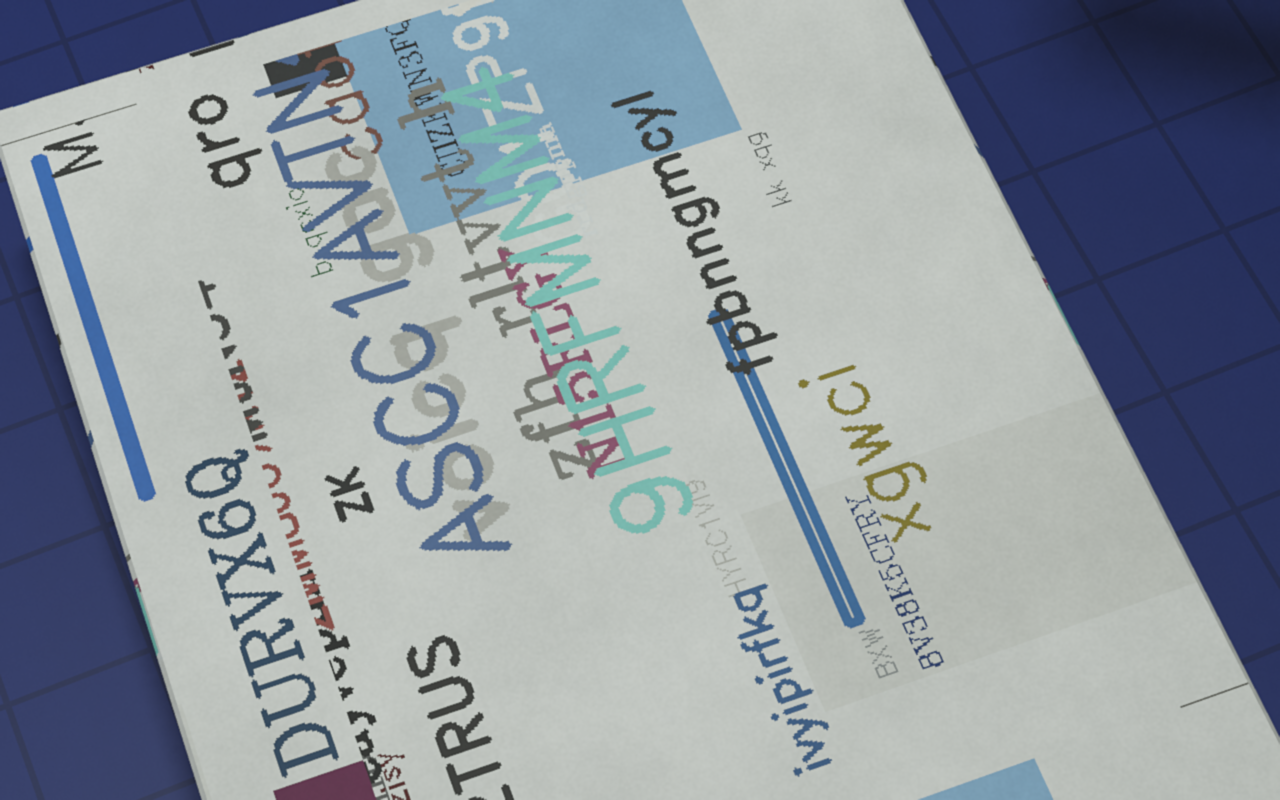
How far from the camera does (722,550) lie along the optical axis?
1.647ft

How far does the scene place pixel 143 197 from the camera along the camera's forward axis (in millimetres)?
540

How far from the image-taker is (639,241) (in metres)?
0.53

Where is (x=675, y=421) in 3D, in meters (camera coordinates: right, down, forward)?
(0.006, 0.004, 0.514)

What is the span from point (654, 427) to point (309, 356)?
0.06 metres

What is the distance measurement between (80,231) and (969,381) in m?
0.16

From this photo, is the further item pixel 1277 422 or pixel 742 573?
pixel 1277 422

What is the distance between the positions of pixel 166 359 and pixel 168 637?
0.05 metres

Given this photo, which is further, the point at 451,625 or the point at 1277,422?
the point at 1277,422

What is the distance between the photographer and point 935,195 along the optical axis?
1.755ft

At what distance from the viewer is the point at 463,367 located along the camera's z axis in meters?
0.52

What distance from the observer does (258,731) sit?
48.9 cm

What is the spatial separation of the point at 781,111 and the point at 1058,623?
109mm

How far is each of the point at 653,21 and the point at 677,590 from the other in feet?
0.37

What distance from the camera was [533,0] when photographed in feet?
1.83

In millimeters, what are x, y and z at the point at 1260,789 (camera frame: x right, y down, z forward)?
(96, 60, 478)

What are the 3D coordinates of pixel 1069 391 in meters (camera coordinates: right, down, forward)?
(0.071, -0.001, 0.515)

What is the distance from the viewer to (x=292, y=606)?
49.9cm

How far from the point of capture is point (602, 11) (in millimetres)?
557

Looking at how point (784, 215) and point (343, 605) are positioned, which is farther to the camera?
point (784, 215)

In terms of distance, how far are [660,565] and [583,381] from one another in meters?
0.04
